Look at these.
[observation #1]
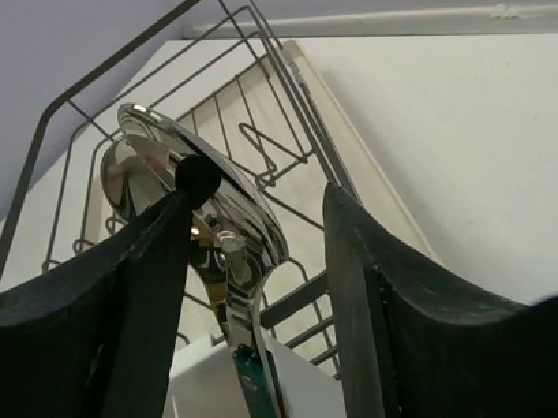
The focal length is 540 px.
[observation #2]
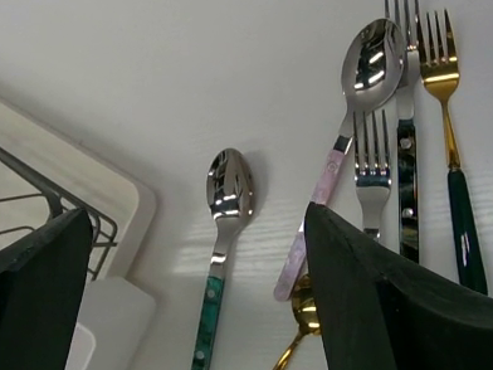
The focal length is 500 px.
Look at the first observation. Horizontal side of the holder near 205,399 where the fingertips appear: right
